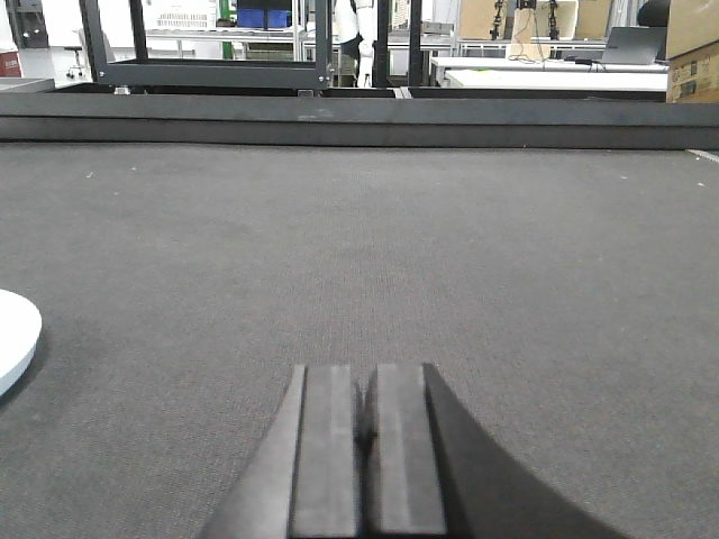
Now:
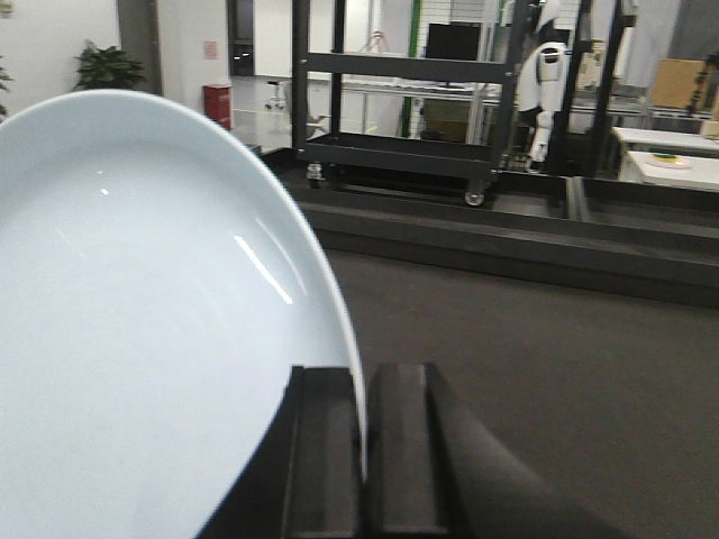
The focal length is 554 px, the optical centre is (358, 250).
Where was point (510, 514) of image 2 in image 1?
on the gripper
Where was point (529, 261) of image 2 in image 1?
[366, 124]
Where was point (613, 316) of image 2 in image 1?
[454, 160]
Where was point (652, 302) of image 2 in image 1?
[487, 149]
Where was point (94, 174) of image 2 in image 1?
out of view
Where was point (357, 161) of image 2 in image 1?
[171, 78]
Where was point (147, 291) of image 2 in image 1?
out of view
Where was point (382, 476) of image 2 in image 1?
on the gripper
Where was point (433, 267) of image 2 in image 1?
[266, 147]
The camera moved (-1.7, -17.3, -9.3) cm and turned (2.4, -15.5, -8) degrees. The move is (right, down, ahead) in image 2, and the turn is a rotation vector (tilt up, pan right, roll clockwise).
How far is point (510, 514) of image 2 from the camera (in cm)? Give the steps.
Same point in image 1: it moves with the camera, so can't triangulate
Depth by eye ≈ 6.8 cm
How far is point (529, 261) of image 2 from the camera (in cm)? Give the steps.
Same point in image 1: (366, 124)
Lens distortion: small
With the camera's turn undone = (366, 124) rotated by (-2.4, 15.5, 8) degrees = (536, 156)
Parallax in y = 156 - 261 = -105 px
Pixels from centre = 156 - 250 = -94 px
Depth = (focal length · move down - pixels from centre · move ahead) / parallax = (554 · (-17.3) - (-94) · (-9.3)) / (-105) = (-9584.2 - 874.2) / (-105) = -10458.4 / (-105) = 99.6 cm
